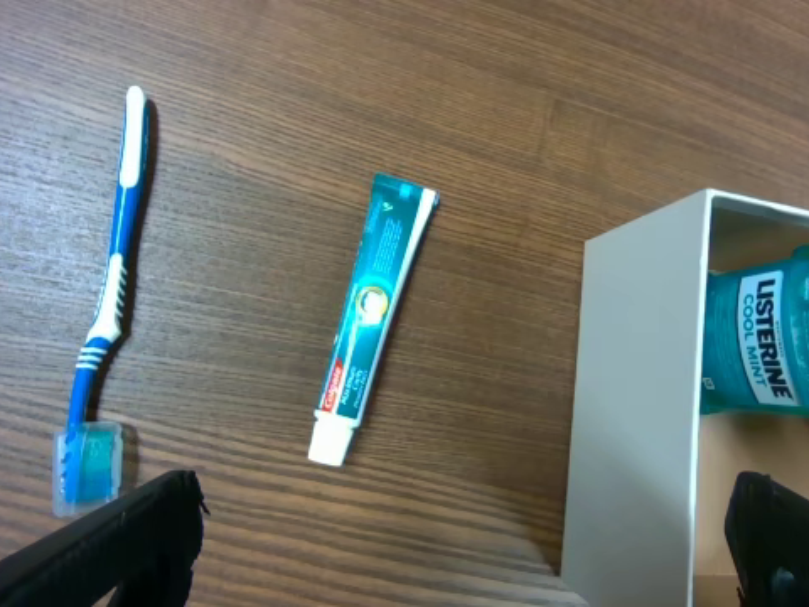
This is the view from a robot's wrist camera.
With the camera looking straight north, which compass direction, west or east, leads from the teal toothpaste tube near (401, 201) toward the blue toothbrush near (90, 440)?
A: west B: east
=> A: west
To push the teal toothpaste tube near (401, 201) away from the blue mouthwash bottle near (806, 354), which side of the teal toothpaste tube near (401, 201) does my hand go on, right or left, from the camera's view?
A: right B: left
=> A: right
If the arm jogs its gripper a bit to the right in the camera image, does that move it away from or toward the blue mouthwash bottle near (806, 354)?
A: toward B: away from
=> A: toward
If you had to point to where the blue toothbrush near (90, 440) isn't, would you point left or right of centre?
A: right B: left
=> A: right
